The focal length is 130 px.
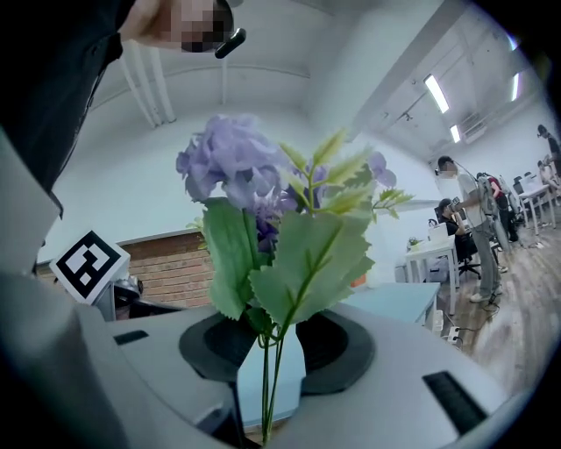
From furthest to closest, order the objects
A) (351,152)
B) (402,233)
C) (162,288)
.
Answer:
(402,233) > (351,152) > (162,288)

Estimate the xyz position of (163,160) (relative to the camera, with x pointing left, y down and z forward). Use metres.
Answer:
(1.009, -0.608, 0.850)

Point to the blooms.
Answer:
(236,159)

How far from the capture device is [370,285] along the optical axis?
79.1 cm

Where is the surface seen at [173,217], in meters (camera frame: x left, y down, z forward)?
(0.742, -0.086, 0.785)

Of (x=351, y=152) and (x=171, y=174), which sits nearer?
(x=171, y=174)

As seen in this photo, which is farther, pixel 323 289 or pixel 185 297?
pixel 185 297

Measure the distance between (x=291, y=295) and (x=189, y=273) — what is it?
106.5cm

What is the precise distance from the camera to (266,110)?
4.204ft

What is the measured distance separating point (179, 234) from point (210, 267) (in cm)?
36.0

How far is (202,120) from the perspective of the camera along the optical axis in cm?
104.1

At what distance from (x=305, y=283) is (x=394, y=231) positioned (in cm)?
209.9

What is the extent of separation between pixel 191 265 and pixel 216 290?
3.376 feet

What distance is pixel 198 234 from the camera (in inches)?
36.51

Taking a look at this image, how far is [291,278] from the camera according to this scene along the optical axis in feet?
0.212

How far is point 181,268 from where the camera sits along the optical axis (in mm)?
835

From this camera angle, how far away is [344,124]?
3.354 feet

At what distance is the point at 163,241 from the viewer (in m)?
0.839

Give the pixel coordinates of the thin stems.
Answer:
[266,372]
